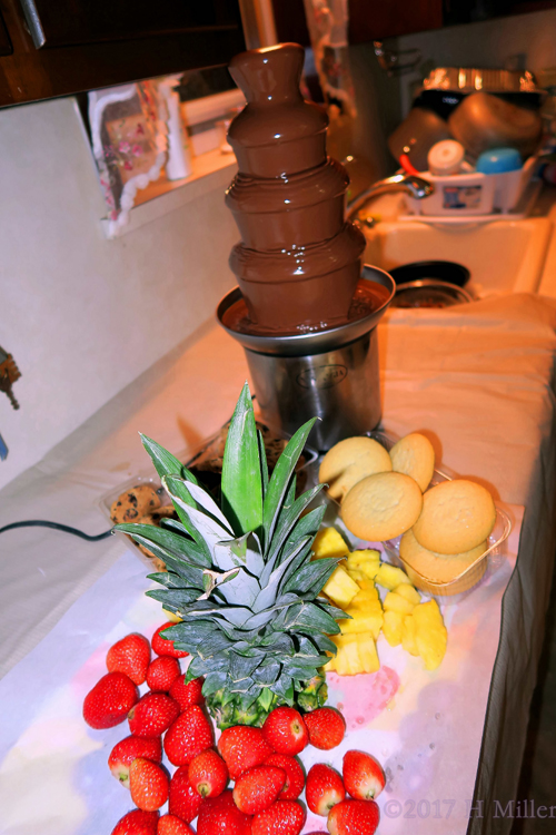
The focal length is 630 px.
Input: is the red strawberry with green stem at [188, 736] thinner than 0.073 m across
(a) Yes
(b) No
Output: (a) Yes
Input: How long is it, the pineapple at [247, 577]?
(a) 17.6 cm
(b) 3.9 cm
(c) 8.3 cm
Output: (a) 17.6 cm
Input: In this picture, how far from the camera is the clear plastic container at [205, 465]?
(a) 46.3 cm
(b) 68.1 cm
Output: (a) 46.3 cm
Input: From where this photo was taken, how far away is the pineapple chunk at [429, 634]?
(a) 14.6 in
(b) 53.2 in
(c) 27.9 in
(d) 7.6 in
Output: (a) 14.6 in
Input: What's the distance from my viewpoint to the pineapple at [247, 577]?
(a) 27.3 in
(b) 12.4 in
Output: (b) 12.4 in
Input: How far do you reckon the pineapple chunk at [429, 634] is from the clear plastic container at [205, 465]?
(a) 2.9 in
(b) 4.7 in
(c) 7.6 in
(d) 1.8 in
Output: (c) 7.6 in
